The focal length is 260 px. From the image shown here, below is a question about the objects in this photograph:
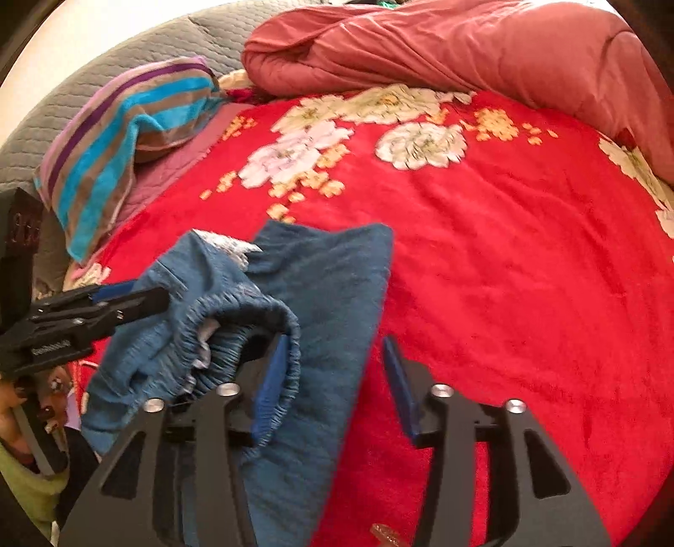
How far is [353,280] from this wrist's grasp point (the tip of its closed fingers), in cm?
3.9

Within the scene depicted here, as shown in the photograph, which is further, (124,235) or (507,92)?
(124,235)

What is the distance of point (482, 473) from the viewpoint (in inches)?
3.19

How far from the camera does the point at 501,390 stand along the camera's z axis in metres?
0.105

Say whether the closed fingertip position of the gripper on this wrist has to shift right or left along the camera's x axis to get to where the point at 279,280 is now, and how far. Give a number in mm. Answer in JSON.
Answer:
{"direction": "left", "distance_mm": 38}

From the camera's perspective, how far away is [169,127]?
0.437m

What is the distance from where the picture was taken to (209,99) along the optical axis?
51.3 cm

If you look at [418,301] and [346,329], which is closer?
[346,329]

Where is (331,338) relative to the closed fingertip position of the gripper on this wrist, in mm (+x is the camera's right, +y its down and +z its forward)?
(-3, -5, 0)

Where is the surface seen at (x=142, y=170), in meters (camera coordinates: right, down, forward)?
(-0.472, -0.260, 0.462)

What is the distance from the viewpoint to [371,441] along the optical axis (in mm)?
109

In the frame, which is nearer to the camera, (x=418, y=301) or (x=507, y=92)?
(x=418, y=301)

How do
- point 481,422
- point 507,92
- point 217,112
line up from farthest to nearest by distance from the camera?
point 217,112
point 507,92
point 481,422

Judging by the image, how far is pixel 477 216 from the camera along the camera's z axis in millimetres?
178

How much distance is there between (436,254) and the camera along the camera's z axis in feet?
0.552

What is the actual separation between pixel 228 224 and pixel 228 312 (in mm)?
179

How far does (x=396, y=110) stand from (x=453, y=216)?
0.244 m

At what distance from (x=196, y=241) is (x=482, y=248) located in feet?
0.696

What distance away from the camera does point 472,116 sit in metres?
0.263

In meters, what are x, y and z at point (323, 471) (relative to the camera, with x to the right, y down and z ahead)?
(-0.005, 0.088, 0.093)

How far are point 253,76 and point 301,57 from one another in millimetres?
155

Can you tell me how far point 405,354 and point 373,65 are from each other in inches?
20.15

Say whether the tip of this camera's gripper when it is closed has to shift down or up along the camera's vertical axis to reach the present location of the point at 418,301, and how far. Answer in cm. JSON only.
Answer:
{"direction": "up", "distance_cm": 2.1}

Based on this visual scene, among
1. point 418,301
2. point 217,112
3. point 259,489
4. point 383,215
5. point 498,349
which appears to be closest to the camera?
point 259,489

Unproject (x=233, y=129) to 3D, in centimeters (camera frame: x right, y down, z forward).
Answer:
(-24.3, -35.0, 51.0)

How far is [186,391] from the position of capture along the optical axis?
0.098 m

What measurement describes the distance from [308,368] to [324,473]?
0.176 ft
